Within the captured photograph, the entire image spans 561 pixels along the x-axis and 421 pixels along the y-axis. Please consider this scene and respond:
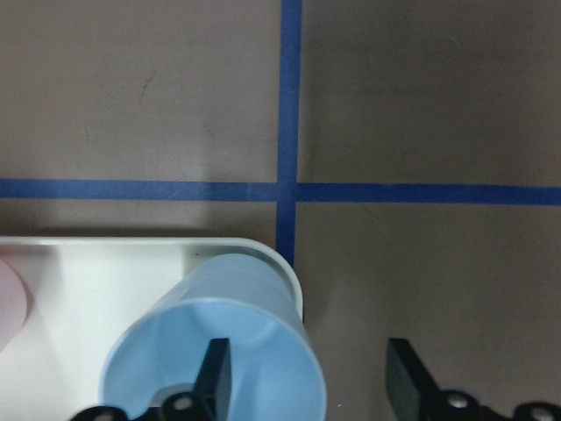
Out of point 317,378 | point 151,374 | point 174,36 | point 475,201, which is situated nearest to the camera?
point 317,378

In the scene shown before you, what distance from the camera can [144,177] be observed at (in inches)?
8.01

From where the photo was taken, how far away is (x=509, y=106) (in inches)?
7.90

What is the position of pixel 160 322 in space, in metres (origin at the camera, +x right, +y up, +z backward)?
(-0.053, -0.048, -0.177)

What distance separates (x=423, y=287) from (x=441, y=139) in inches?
3.09

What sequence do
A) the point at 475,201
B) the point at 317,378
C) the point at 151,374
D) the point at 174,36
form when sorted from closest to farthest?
the point at 317,378 < the point at 151,374 < the point at 174,36 < the point at 475,201

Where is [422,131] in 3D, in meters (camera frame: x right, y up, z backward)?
(0.070, 0.040, -0.202)

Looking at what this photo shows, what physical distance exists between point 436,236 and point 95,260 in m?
0.179

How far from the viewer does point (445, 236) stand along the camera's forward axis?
21.4cm

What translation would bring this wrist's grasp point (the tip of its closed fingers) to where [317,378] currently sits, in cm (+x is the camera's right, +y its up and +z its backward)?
(0.0, -0.2, 1.5)

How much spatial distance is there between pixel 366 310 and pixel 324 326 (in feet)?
0.081

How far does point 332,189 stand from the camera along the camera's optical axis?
207 mm

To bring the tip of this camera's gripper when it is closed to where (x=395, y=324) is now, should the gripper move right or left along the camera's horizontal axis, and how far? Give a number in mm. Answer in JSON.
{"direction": "right", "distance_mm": 50}

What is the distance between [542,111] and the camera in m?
0.202

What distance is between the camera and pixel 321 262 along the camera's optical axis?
0.215 meters

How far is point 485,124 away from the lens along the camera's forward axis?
20.2 centimetres

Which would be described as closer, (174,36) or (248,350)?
(174,36)

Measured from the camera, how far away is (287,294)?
197 millimetres

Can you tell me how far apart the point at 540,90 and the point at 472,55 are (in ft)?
0.129

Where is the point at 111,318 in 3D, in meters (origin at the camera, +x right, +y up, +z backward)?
(-0.092, -0.057, -0.218)

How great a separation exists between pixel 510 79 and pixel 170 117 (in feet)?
0.548

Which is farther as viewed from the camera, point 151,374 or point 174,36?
point 174,36

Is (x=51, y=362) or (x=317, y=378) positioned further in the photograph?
(x=51, y=362)

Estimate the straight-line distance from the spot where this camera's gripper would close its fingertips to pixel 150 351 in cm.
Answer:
6.8

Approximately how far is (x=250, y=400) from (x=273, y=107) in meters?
0.136

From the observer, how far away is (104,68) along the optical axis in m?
0.192

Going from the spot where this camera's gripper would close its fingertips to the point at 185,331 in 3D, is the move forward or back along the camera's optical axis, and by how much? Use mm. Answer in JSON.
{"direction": "forward", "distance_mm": 41}
